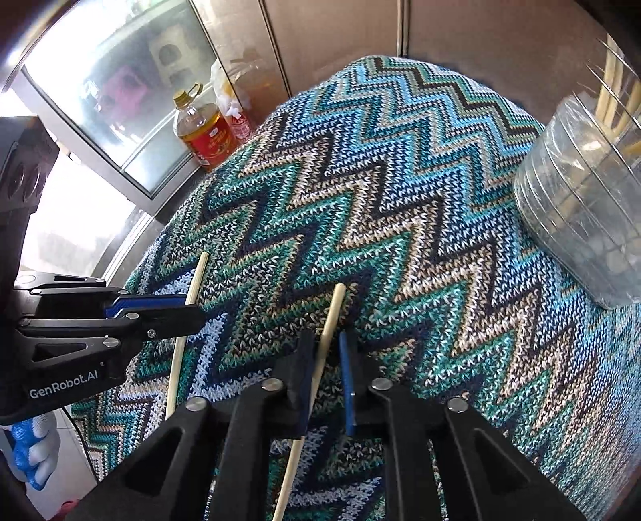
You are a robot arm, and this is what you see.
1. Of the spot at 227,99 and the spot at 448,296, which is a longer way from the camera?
spot at 227,99
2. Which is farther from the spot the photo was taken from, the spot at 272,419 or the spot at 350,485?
spot at 350,485
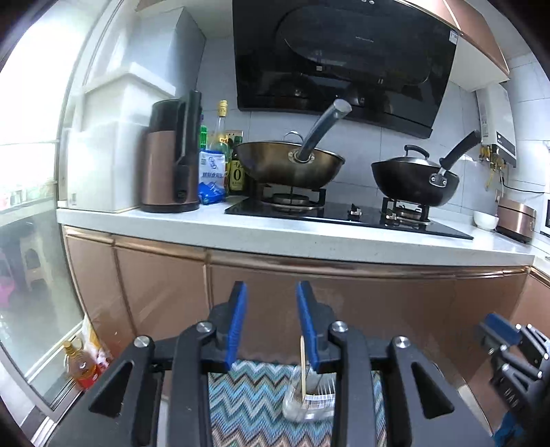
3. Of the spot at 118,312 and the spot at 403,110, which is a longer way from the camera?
spot at 403,110
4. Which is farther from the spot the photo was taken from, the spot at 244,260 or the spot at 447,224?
spot at 447,224
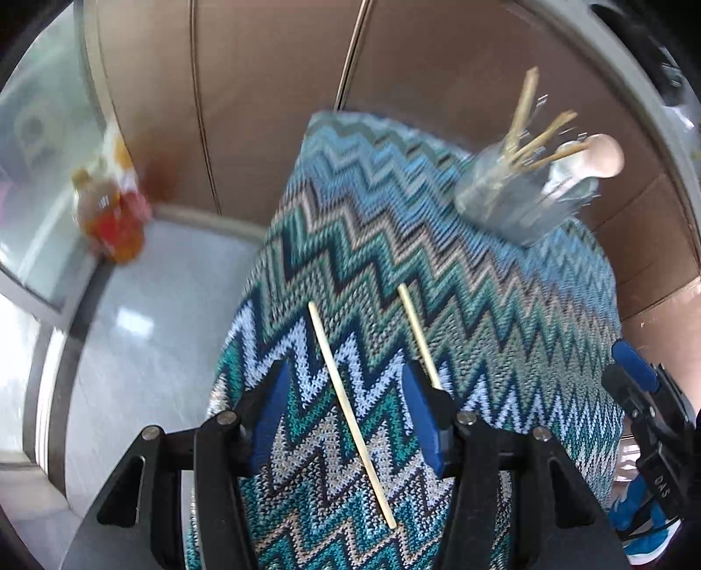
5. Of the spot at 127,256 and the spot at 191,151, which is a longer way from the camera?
spot at 127,256
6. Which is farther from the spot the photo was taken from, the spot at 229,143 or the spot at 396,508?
spot at 229,143
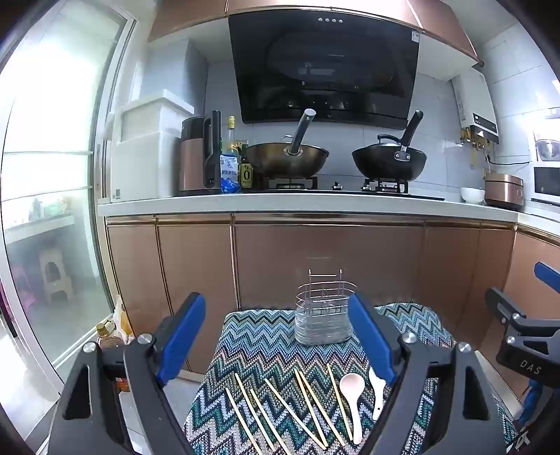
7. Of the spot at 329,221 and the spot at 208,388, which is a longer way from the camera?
spot at 329,221
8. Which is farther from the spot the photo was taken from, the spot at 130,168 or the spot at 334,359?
spot at 130,168
